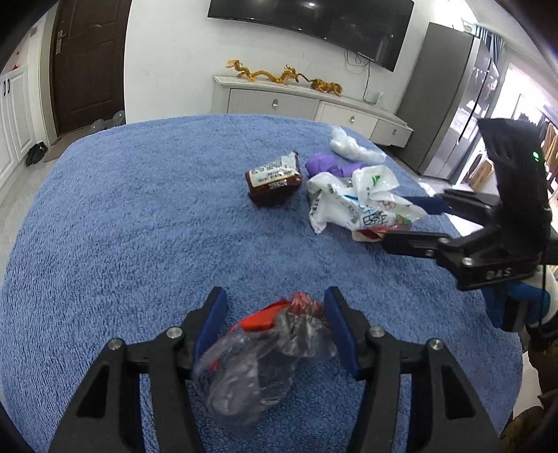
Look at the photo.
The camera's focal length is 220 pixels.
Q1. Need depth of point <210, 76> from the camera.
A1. I'd estimate 40.5 inches.

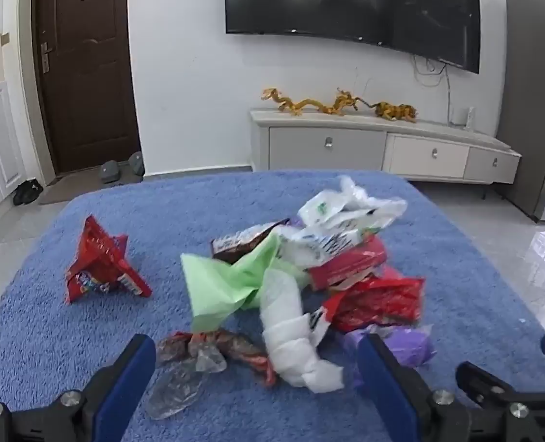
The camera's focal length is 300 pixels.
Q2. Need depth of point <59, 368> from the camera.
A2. I'd estimate 6.7 inches.

